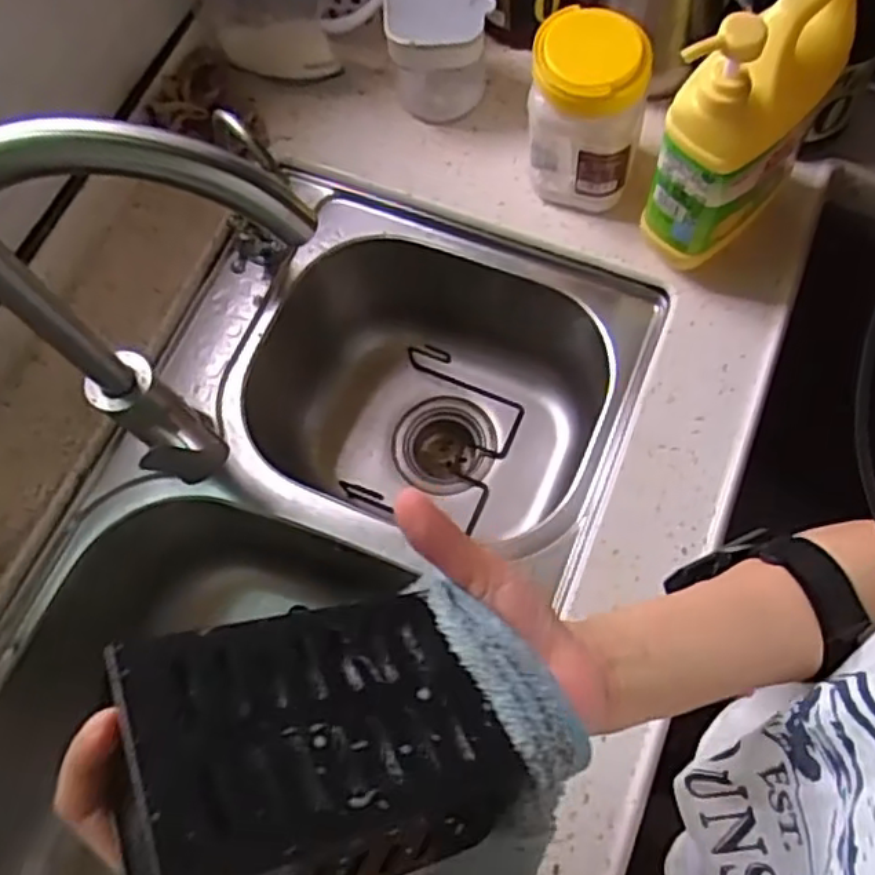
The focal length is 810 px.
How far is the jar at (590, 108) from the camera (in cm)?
67.3
